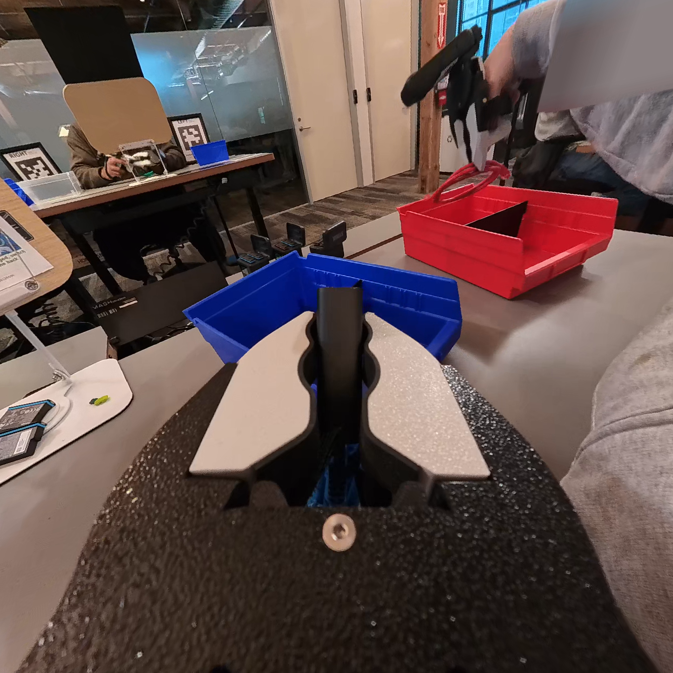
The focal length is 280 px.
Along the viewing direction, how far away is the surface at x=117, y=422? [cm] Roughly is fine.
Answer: 37 centimetres
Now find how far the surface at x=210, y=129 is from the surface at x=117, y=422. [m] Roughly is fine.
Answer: 3.92 metres
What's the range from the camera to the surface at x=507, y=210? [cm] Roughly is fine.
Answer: 54 centimetres
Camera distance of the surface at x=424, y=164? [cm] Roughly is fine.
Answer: 346 centimetres
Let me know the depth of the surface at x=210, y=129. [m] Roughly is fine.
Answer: 3.20 metres
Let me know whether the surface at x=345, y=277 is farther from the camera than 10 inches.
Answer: yep
